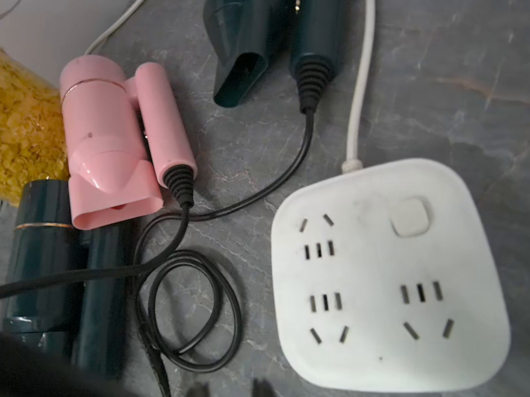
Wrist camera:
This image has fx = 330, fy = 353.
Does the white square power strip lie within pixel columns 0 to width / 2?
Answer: no
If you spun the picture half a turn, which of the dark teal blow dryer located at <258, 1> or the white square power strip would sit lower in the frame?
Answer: the dark teal blow dryer
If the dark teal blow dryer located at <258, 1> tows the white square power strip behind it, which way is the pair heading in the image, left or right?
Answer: left
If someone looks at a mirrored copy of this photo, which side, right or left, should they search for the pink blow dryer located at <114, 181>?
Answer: right
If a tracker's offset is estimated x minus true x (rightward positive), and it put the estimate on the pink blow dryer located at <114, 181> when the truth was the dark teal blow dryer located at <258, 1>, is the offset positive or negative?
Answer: negative
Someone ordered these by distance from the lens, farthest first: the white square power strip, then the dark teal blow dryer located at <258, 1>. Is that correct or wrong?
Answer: wrong
